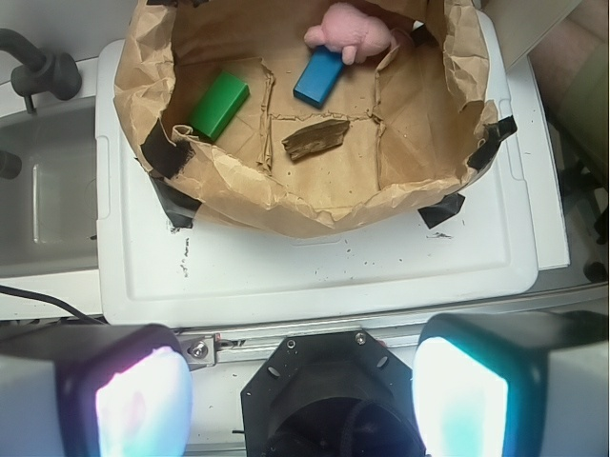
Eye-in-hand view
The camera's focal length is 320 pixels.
<question>What's the range from the camera to the spot at 547,227?</question>
<answer>About 28.2 cm.</answer>
<question>Camera-to-spot at 167,152 range?</question>
<answer>About 15.8 cm.</answer>
<question>How much is the distance from the spot at 167,152 to the spot at 382,234?</question>
<answer>About 19.8 cm.</answer>
<question>Which is further into the scene, the spot at 103,260 or the spot at 409,194?</question>
<answer>The spot at 103,260.</answer>
<question>i need the depth for the spot at 382,234</question>
<answer>About 28.4 cm.</answer>
<question>Are the camera and the spot at 388,319 less than 10 cm apart? (yes/no)</question>
<answer>No.</answer>
<question>Compute the depth of the spot at 494,270 in camera coordinates.</question>
<answer>About 27.7 cm.</answer>
